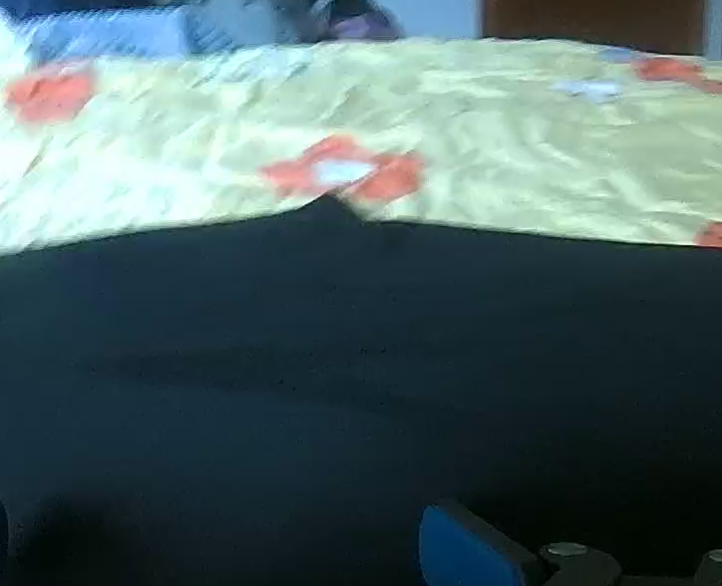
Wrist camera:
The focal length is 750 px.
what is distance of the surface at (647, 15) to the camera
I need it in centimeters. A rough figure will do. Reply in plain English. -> Along the camera's viewing axis, the surface at (647, 15) is 243 centimeters out.
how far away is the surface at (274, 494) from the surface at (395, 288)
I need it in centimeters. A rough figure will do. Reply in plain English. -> The actual distance between the surface at (395, 288) and the surface at (274, 494) is close to 10 centimeters.
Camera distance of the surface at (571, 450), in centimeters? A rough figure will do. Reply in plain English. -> The camera is separated from the surface at (571, 450) by 19 centimeters.
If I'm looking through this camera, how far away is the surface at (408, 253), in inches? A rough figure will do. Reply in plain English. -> From where the picture was taken, the surface at (408, 253) is about 11 inches away.
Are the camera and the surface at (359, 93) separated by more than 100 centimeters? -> No.
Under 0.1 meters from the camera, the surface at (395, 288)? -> No.
